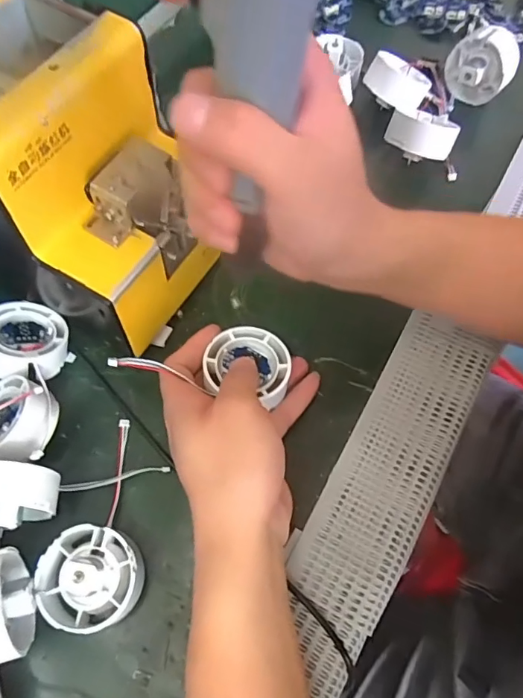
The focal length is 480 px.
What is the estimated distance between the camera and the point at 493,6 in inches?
20.69

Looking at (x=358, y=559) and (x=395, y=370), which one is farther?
(x=395, y=370)

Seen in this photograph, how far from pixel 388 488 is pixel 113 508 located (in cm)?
17.0

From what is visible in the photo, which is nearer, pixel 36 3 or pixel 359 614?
pixel 359 614

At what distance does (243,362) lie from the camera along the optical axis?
284 mm

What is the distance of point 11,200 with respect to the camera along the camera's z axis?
245 millimetres

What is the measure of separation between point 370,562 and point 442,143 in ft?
1.053

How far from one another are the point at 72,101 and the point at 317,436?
232 mm

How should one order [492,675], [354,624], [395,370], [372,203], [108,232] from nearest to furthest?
1. [372,203]
2. [354,624]
3. [108,232]
4. [395,370]
5. [492,675]

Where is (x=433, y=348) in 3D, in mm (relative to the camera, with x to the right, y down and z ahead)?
(118, 1, 341)

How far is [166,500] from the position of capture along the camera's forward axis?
292mm

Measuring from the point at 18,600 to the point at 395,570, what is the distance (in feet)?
0.679

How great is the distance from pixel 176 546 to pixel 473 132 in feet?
1.483

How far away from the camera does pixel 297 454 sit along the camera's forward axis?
0.301m

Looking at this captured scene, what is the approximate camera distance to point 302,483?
294mm

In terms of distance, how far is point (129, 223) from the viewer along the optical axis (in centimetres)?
28.3

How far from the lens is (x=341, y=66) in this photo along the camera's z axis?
0.463 m

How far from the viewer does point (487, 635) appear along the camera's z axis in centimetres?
39.2

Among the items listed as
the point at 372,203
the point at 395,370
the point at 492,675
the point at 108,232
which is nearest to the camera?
the point at 372,203

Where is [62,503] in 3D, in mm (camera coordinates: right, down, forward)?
(-124, 97, 288)

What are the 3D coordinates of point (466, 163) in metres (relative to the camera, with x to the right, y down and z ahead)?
(0.198, -0.178, 0.493)

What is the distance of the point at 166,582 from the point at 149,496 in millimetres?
51

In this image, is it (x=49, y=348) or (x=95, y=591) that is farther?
(x=49, y=348)
